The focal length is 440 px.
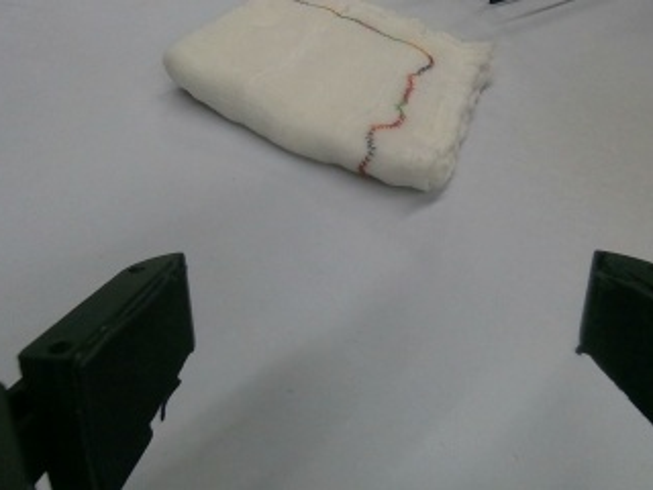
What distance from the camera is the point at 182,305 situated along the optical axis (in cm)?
8.8

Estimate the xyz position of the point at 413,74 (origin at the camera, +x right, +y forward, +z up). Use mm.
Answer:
(45, 229, 89)

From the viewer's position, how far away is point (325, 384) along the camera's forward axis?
141 mm

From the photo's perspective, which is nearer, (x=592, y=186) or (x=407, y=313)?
(x=407, y=313)

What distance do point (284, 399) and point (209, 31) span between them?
7.32 inches

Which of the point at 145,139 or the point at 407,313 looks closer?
the point at 407,313

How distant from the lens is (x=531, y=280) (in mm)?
176

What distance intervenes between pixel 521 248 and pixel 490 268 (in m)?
0.020

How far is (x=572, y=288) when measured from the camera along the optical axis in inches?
6.91

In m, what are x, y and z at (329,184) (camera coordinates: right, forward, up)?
(0.002, 0.196, 0.026)

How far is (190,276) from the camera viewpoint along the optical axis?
0.159 metres

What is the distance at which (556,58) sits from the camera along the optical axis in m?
0.296

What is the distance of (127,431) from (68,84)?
0.204m

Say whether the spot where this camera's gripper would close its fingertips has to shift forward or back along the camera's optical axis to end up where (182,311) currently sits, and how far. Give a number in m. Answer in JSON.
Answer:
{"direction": "back", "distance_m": 0.025}

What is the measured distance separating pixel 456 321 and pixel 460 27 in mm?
236

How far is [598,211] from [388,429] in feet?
0.495

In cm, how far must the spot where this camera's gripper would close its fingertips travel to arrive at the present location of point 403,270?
6.1

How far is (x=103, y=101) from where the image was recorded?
0.695 ft

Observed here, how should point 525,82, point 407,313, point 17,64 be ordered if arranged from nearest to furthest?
point 407,313 → point 17,64 → point 525,82

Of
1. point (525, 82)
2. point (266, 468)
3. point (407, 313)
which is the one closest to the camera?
point (266, 468)

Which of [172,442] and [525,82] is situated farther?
[525,82]

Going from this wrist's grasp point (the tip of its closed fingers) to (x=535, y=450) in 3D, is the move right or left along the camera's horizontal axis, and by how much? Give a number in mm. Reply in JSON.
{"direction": "right", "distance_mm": 52}

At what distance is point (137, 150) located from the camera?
0.195m

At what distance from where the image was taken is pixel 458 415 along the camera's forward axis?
0.139 m

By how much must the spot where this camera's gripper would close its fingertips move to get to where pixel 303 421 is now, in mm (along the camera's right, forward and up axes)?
(-20, 20, -45)

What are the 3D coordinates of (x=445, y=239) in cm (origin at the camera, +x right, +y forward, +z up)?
(5.0, 18.4, 0.2)

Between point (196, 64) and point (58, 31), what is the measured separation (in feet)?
0.311
